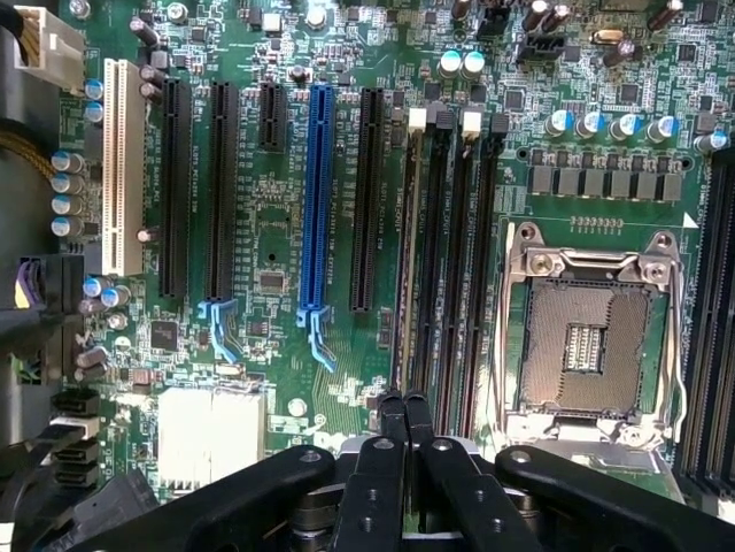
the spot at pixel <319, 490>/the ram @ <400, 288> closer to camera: The spot at pixel <319, 490>
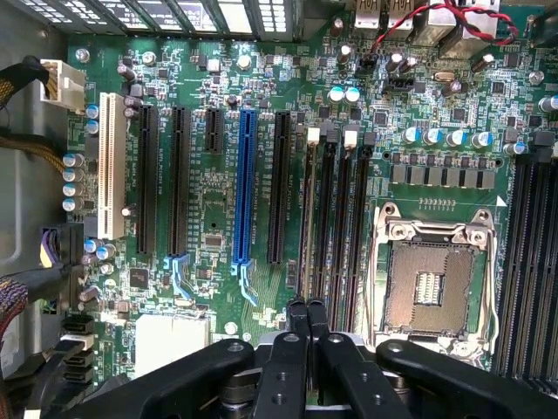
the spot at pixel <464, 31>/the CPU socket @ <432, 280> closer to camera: The spot at pixel <464, 31>
